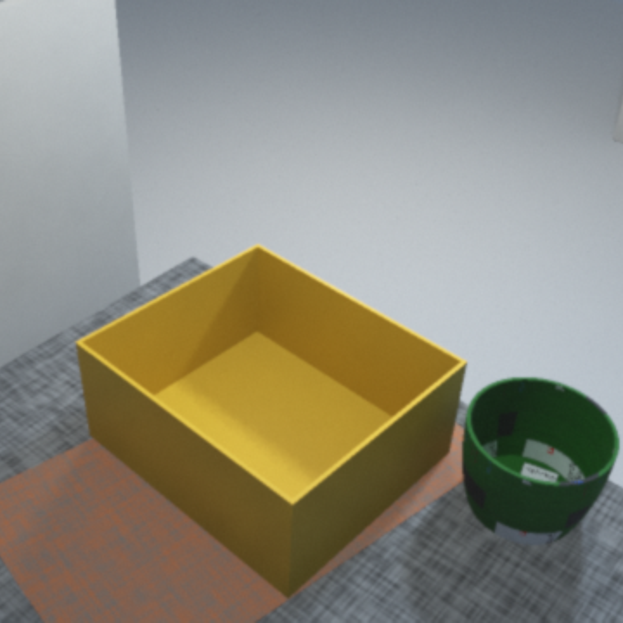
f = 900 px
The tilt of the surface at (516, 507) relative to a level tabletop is 84 degrees.
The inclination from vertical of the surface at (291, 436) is 90 degrees.
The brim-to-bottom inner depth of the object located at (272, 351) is 5.7 inches.
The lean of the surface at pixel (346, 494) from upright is 0 degrees.
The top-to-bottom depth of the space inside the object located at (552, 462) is 4.4 inches.
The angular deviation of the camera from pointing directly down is 52 degrees.
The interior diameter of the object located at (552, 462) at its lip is 6.2 inches.
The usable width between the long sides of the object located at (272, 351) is 11.0 inches.
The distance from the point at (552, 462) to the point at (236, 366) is 16.9 inches.
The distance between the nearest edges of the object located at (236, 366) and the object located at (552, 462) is 0.9 inches.
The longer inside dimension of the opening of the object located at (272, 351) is 12.8 inches.
